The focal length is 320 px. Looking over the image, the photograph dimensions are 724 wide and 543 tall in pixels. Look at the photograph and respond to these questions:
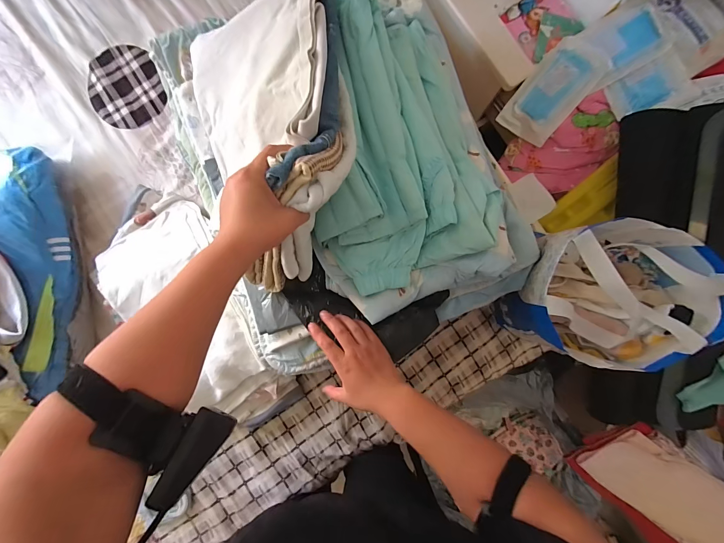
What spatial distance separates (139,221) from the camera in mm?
669

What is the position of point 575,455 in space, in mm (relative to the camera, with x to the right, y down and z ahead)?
(604, 521, 890)

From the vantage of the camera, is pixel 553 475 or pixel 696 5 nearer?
pixel 696 5

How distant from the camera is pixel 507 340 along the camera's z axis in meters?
0.708

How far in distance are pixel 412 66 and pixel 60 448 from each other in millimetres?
553

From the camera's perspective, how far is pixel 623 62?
0.701m

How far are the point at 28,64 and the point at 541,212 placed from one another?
1.213 metres

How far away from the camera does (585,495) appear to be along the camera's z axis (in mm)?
903

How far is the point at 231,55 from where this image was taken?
0.432 metres

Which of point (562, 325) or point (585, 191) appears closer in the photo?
point (562, 325)

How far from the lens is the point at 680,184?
2.124ft

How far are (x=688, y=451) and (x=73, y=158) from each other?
1667 millimetres

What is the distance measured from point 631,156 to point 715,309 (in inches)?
16.70

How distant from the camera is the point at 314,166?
31.0cm

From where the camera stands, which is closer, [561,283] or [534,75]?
[561,283]

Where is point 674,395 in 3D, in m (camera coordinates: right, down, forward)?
(0.719, 0.286, 0.726)

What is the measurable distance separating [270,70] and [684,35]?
2.902ft

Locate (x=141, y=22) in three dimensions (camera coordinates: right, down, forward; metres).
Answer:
(-0.503, -0.570, 0.721)

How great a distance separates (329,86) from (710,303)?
0.558 m

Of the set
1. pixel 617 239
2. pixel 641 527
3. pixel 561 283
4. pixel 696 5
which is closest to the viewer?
pixel 561 283

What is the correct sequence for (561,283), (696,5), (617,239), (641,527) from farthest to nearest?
(641,527) → (696,5) → (617,239) → (561,283)

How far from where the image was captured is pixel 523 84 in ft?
2.511

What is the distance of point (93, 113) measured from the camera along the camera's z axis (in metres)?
0.714
